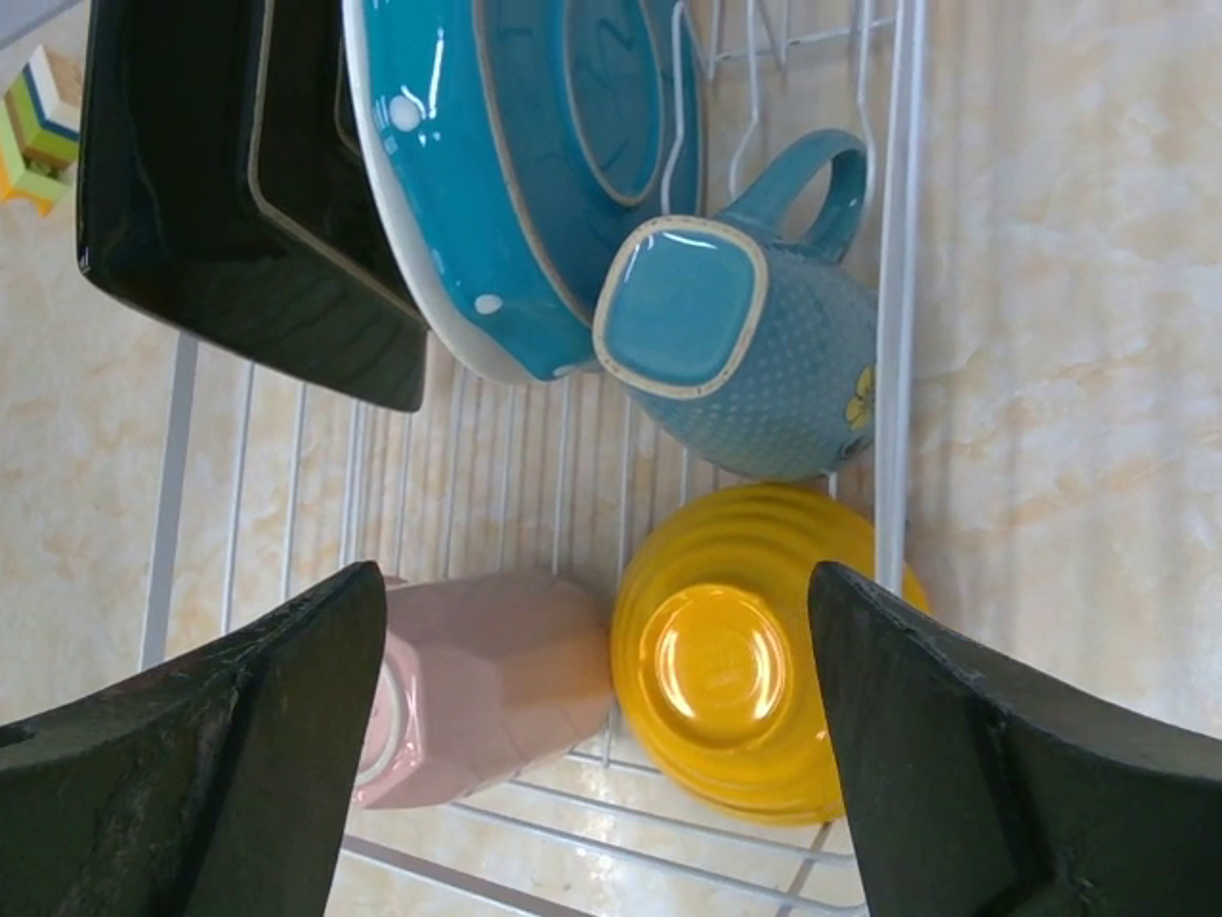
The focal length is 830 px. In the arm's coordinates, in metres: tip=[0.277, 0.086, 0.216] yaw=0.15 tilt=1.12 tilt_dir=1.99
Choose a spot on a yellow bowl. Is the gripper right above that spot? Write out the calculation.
Yellow bowl: at (716, 688)
Spot straight below the gripper: (852, 599)
Gap right in the picture ≈ -0.029 m
Gap up in the picture ≈ -0.030 m
Picture right, in the arm's axes = (cos(yaw), sin(yaw)) = (cos(0.15), sin(0.15)) = (0.989, 0.149)
Picture up, in the arm's axes = (-sin(yaw), cos(yaw)) = (-0.149, 0.989)
Move = gap right · picture right + gap up · picture up = -0.029 · (0.989, 0.149) + (-0.030) · (-0.149, 0.989) = (-0.024, -0.034) m
Goal = tip + move = (0.277, 0.086) + (-0.024, -0.034) = (0.253, 0.052) m
Distance to move = √((-0.024)² + (-0.034)²) = 0.042 m
Lined up (within 0.02 m)? 0.042 ≥ 0.02, so no
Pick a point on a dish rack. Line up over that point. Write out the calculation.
Dish rack: at (531, 476)
Spot straight below the gripper: (852, 599)
Gap right in the picture ≈ -0.150 m
Gap up in the picture ≈ 0.060 m
Picture right, in the arm's axes = (cos(yaw), sin(yaw)) = (cos(0.15), sin(0.15)) = (0.989, 0.149)
Picture up, in the arm's axes = (-sin(yaw), cos(yaw)) = (-0.149, 0.989)
Move = gap right · picture right + gap up · picture up = -0.150 · (0.989, 0.149) + 0.060 · (-0.149, 0.989) = (-0.157, 0.037) m
Goal = tip + move = (0.277, 0.086) + (-0.157, 0.037) = (0.120, 0.123) m
Distance to move = √((-0.157)² + 0.037²) = 0.161 m
Lined up before moving (within 0.02 m)? 0.161 ≥ 0.02, so no
